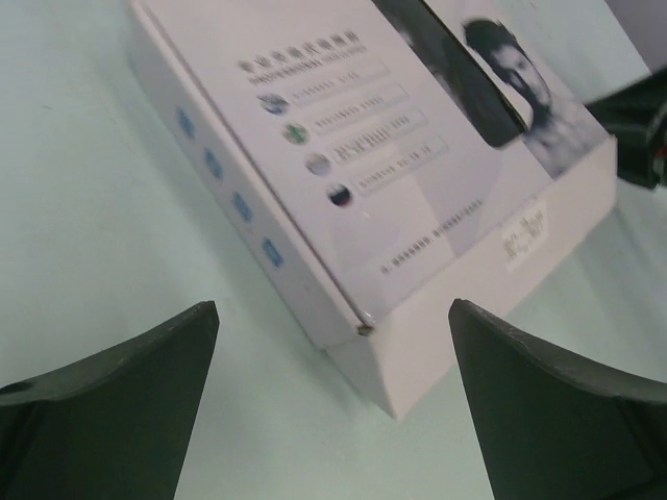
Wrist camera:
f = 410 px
Operator: does point (x=596, y=248) sit further than 180 mm away from the lens
(Y/N)
Robot: Y.
Operator: Along the viewing direction, how far away is point (x=473, y=16)?
Robot: About 293 mm.
Operator: i need the depth for point (x=237, y=22)
Robot: About 214 mm.
